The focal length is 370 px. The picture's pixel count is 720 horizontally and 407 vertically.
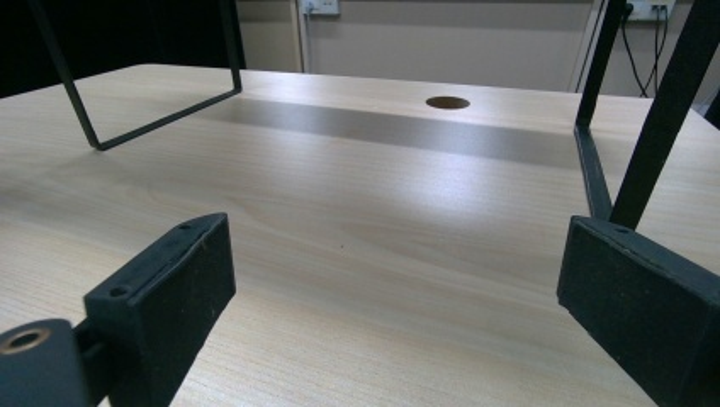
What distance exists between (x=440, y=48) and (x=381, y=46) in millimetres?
242

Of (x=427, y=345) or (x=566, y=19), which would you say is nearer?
(x=427, y=345)

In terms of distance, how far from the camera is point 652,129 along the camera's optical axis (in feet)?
0.427

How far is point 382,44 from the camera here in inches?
58.14

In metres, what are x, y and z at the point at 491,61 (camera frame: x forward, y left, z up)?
(1.350, -0.484, 0.520)

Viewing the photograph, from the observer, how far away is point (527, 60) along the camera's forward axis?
1305 millimetres

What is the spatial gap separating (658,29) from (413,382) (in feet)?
4.870

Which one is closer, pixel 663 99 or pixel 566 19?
pixel 663 99

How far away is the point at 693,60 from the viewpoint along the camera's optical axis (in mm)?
116

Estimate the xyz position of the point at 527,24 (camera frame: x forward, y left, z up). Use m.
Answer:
(1.248, -0.570, 0.609)

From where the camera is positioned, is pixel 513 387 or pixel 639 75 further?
pixel 639 75

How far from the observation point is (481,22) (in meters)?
1.296

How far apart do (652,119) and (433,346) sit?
0.115 m

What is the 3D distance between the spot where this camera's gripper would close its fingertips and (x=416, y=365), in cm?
6.3

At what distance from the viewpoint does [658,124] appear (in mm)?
129

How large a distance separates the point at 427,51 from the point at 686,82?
4.647 feet

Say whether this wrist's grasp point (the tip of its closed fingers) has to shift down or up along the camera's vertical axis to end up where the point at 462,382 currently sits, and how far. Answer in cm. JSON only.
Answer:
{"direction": "down", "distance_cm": 5.9}

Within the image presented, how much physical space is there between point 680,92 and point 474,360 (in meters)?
0.117

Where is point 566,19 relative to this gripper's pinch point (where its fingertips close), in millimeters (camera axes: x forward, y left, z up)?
(1089, -669, 610)

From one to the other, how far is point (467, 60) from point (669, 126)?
1380 mm

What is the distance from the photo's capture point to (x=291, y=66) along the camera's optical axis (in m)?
1.661

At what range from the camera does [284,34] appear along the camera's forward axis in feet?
5.205

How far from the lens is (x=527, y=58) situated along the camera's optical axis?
1.303 meters

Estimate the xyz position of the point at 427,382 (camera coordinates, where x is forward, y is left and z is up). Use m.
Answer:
(0.134, -0.025, -0.066)
